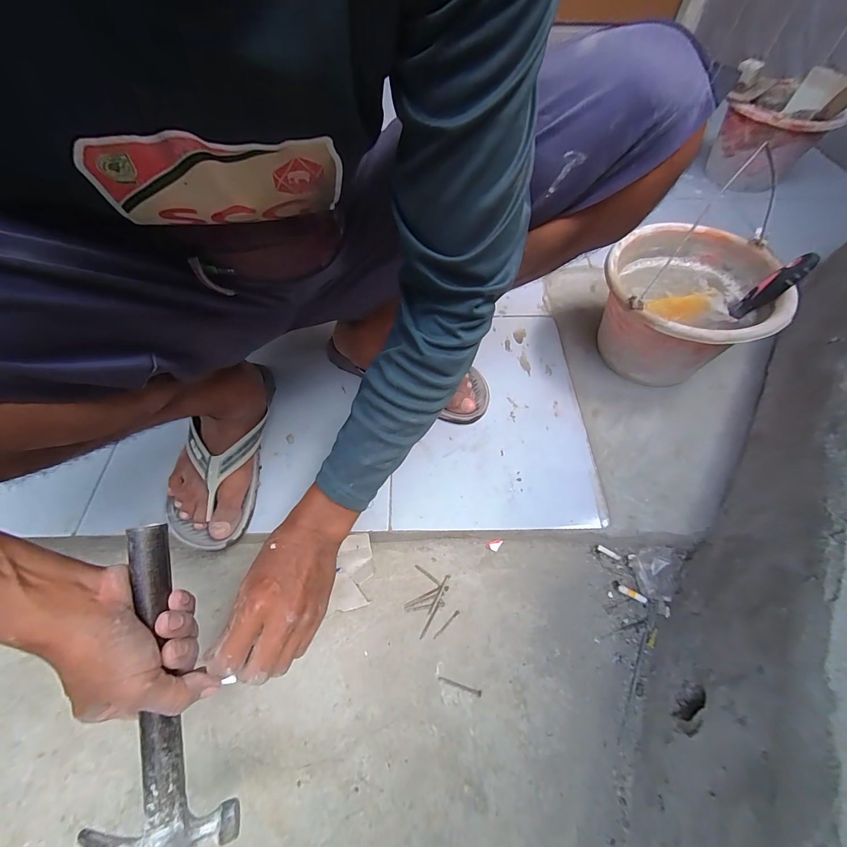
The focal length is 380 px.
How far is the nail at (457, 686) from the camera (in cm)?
42.3
